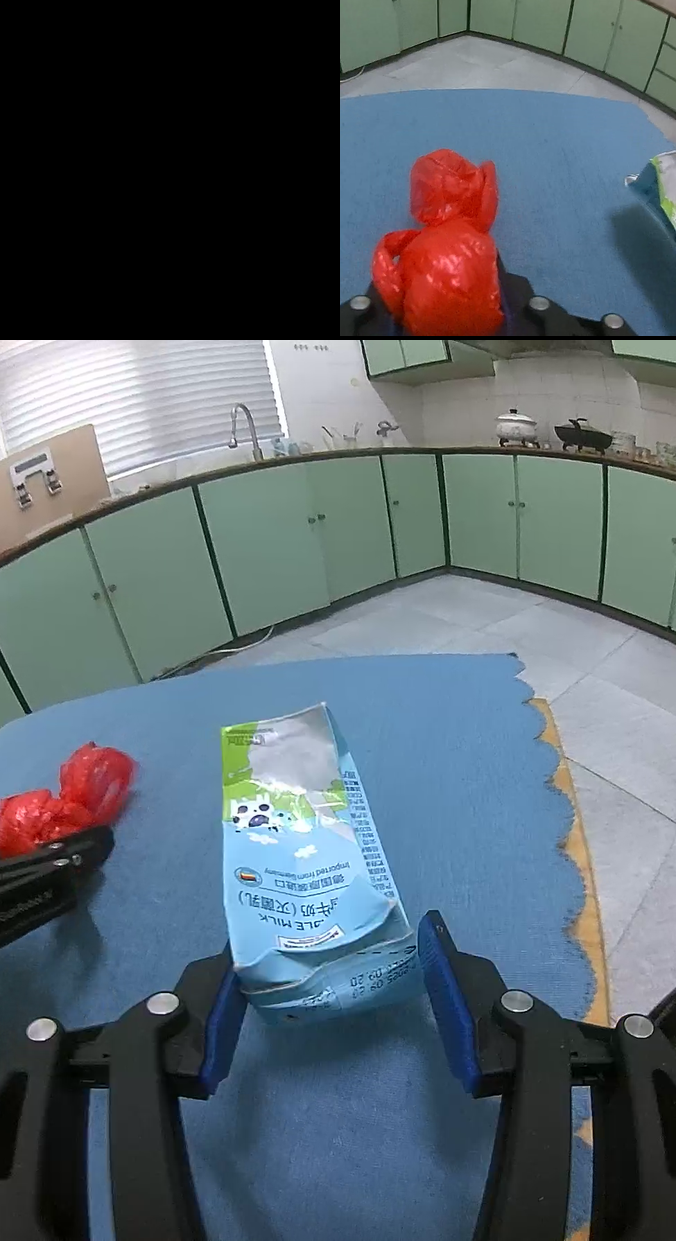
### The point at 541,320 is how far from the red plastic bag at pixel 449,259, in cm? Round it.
4 centimetres

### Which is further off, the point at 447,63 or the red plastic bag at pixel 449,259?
the point at 447,63

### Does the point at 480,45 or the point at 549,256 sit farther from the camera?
the point at 480,45

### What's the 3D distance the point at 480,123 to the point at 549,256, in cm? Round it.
13 centimetres

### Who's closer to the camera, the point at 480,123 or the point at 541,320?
the point at 541,320

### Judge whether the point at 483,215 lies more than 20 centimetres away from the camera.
nope

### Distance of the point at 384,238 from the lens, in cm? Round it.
9 centimetres

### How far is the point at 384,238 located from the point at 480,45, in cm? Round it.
220 centimetres

